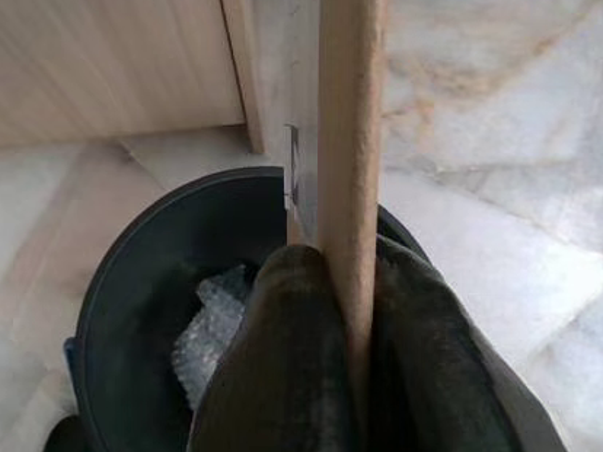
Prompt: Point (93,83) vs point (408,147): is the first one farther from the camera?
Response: No

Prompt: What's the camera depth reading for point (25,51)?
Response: Approximately 19.2 inches

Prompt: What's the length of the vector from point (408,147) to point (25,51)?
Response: Approximately 18.3 inches

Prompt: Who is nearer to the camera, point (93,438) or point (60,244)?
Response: Point (93,438)

